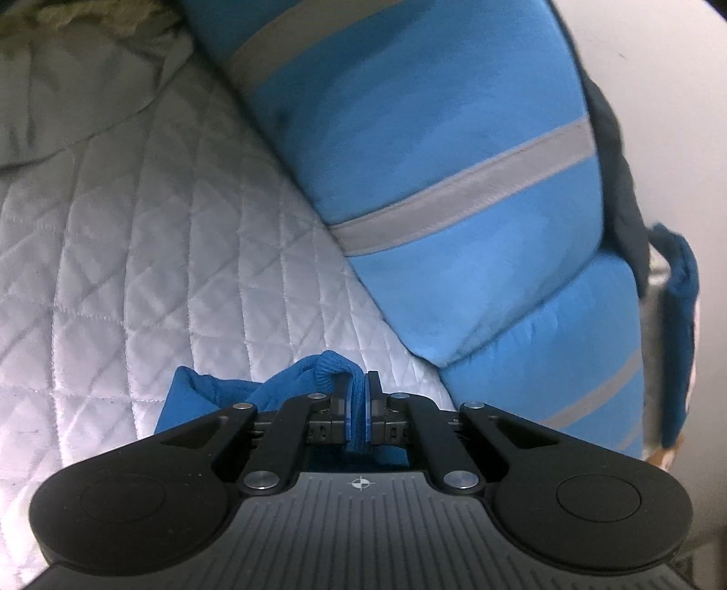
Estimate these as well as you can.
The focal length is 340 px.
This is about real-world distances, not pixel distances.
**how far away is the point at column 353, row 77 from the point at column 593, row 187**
0.280 m

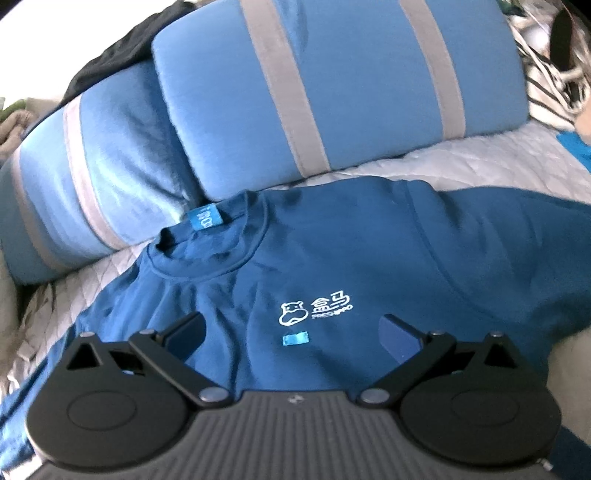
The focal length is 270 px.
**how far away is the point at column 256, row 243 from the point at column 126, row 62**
0.397 m

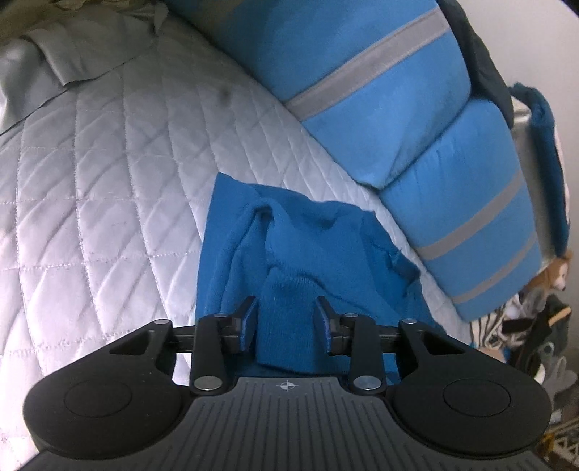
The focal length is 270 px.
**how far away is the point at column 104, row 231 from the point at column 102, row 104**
0.114 m

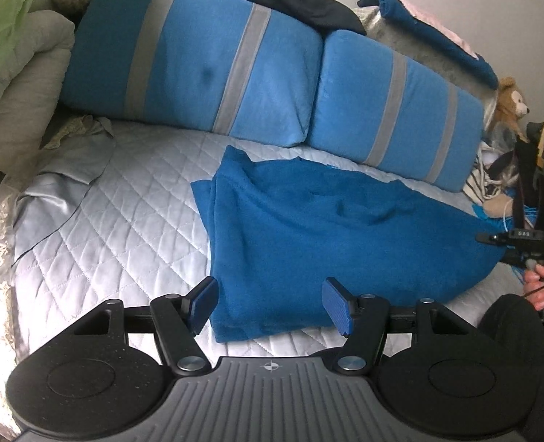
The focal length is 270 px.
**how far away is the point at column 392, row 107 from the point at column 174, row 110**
0.506 m

